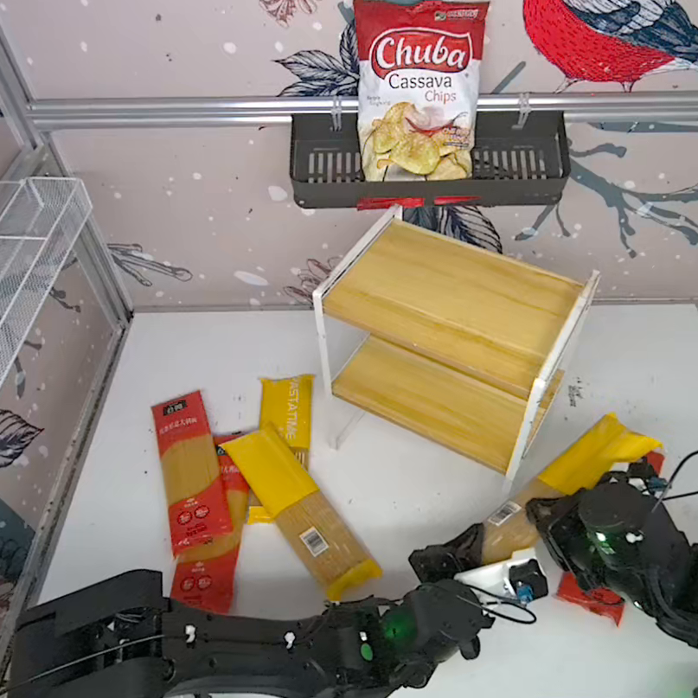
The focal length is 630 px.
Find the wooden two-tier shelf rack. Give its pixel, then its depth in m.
(455, 344), 0.737 m
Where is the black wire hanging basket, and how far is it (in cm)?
(512, 163), 108.5 cm
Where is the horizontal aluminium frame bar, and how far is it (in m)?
(482, 102), 0.891 m
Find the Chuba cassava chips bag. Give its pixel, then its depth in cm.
(419, 61), 85.2 cm
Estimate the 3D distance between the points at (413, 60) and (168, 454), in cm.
69.7
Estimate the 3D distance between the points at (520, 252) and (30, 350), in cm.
86.7
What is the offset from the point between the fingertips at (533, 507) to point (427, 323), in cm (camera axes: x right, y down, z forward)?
-12.8, -22.3, -0.2
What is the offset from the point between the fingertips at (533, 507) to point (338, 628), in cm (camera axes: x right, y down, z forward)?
-22.2, 7.2, -17.6
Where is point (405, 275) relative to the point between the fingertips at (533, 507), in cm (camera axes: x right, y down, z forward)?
-15.4, -28.8, 5.2
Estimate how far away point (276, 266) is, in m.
1.208
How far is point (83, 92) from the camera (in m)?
0.933
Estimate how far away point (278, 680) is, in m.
0.513
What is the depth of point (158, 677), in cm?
42.9
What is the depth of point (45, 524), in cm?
100.1
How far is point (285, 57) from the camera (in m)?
0.928
